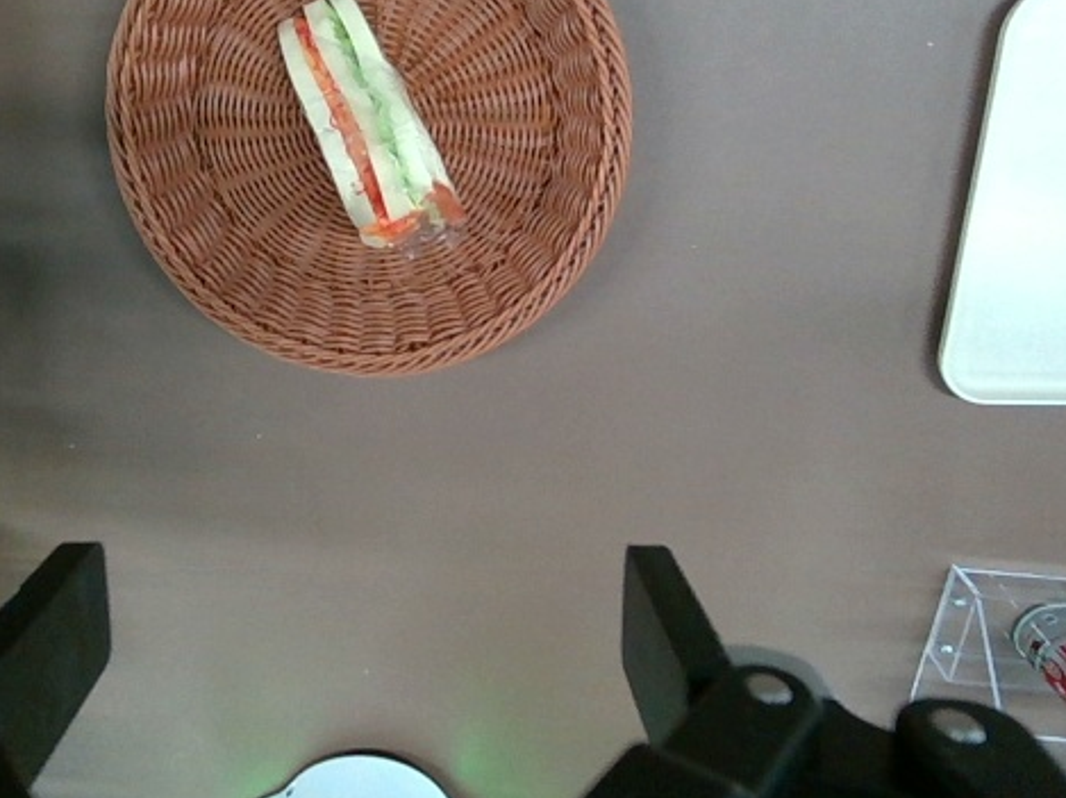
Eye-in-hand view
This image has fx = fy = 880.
If a robot planned a grasp for the basket at (192, 208) assuming it was the size of the sandwich, would it underestimate or overestimate the object's width?
[A] overestimate
[B] underestimate
Answer: B
Would a small pan to the right move the sandwich closer to the edge of the picture?
[A] yes
[B] no
Answer: A
With a close-up lens at one fixed working distance, which of the sandwich or the basket at (192, 208) would take less scanning to image completely?
[A] the basket
[B] the sandwich
Answer: B
